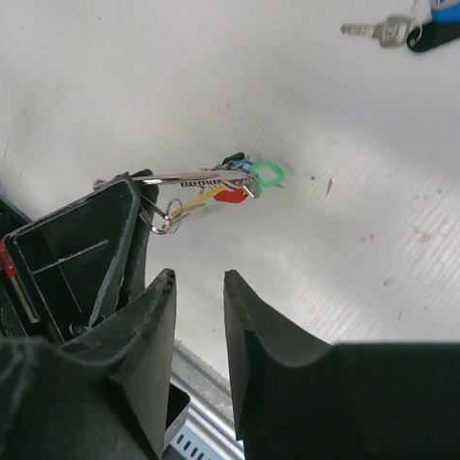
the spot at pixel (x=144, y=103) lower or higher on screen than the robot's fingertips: higher
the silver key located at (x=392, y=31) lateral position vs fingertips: right by 6.0 in
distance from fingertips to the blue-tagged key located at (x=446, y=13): 11.4 in
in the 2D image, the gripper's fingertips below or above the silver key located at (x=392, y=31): below
